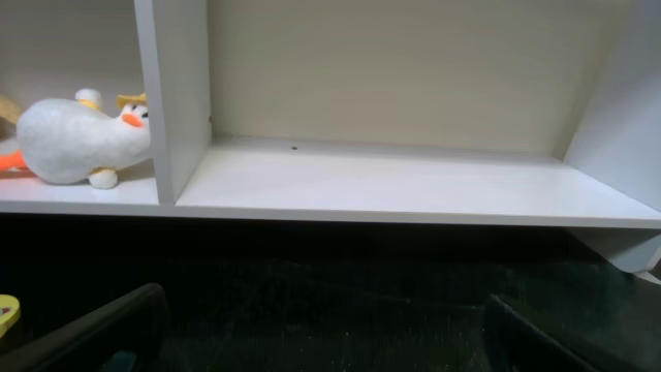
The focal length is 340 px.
Input: Camera distance of the plush duck near [79, 144]?
(A) 11 inches
(B) 30 inches
(C) 18 inches
Output: A
Input: Does the end effector have to travel left to line up with the plush duck near [79, 144]?
(A) No
(B) Yes
Output: B
